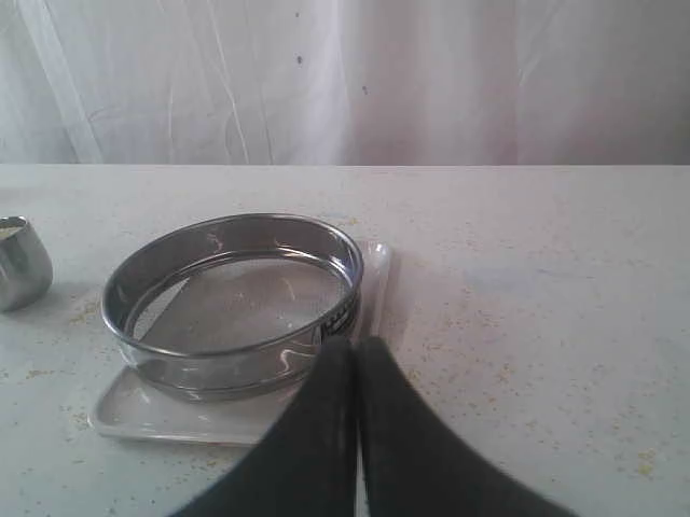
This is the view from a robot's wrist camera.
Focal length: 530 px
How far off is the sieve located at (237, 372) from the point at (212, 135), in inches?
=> 24.7 inches
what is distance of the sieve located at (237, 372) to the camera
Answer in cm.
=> 35.5 centimetres
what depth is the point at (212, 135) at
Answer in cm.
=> 90.4 centimetres
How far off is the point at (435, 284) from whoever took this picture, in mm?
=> 479 millimetres
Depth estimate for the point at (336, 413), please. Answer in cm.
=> 8.4 centimetres
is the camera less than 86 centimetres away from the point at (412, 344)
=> yes
